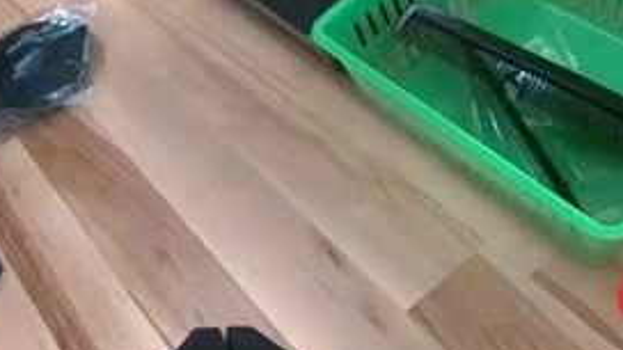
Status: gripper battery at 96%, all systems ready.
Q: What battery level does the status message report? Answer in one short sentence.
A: The gripper battery is at 96%.
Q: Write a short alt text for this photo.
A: Comb in a basket on a wooden surface
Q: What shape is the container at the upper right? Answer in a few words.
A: Rectangular with rounded corners
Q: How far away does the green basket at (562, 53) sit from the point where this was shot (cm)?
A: The green basket at (562, 53) sits about 35.5 centimetres away.
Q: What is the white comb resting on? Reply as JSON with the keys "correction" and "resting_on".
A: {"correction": "the comb is black, not white", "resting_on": "a green plastic basket"}
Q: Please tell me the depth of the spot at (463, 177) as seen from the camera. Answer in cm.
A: 34.0 centimetres.
